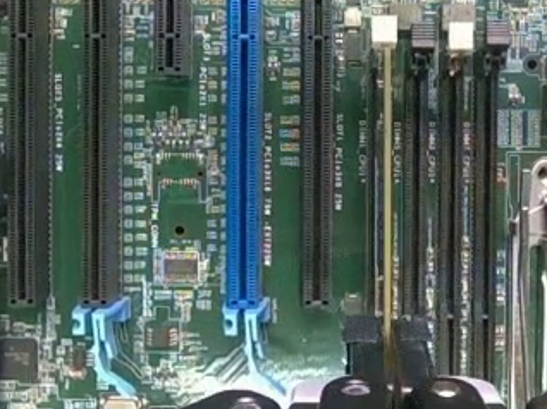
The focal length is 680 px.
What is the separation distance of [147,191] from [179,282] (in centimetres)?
2.8

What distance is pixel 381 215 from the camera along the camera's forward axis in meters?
0.196

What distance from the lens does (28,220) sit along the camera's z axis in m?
0.199

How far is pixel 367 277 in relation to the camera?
0.200 metres

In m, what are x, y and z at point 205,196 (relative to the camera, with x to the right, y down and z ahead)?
(-0.019, -0.003, 0.203)

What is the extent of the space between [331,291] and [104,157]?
0.076 m

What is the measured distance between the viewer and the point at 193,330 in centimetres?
20.8

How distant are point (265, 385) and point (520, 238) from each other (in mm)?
86

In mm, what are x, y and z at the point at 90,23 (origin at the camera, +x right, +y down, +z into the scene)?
(-51, -51, 192)

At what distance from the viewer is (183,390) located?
8.27 inches

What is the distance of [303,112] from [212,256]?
50 millimetres

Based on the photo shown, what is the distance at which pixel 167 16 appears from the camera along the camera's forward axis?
0.628 feet

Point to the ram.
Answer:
(387, 208)

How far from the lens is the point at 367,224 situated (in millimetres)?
198

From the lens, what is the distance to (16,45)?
0.194m
